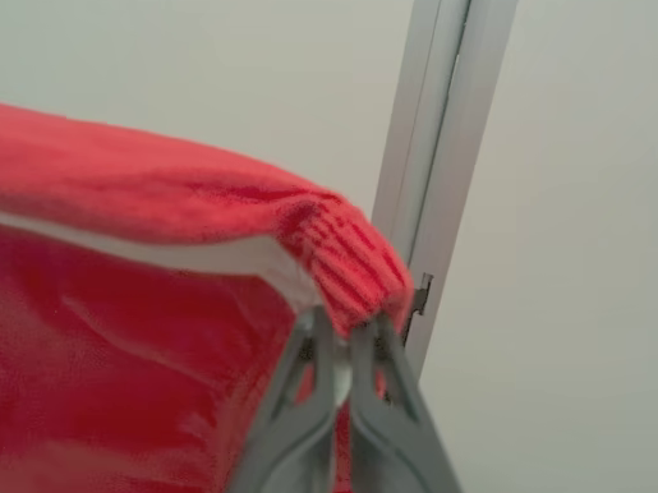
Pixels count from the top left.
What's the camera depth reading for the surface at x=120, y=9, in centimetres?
Roughly 49.5 centimetres

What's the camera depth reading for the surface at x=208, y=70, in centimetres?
Roughly 46.3 centimetres

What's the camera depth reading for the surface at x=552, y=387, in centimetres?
Roughly 40.3 centimetres

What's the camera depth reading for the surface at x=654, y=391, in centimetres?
Roughly 37.4 centimetres

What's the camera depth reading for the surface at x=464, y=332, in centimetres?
Roughly 41.7 centimetres

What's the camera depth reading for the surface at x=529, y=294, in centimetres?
Roughly 38.7 centimetres

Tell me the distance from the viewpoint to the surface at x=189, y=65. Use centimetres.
Roughly 47.1 centimetres

